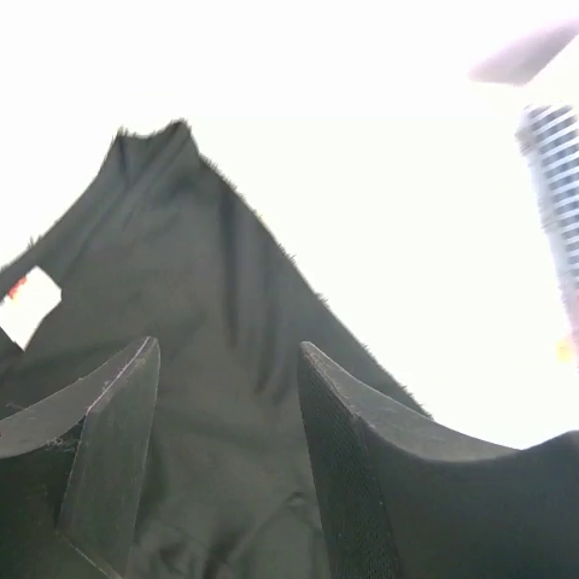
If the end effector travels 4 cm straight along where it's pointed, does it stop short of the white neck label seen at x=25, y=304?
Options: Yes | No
Yes
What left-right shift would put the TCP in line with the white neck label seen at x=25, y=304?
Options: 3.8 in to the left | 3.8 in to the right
3.8 in to the left
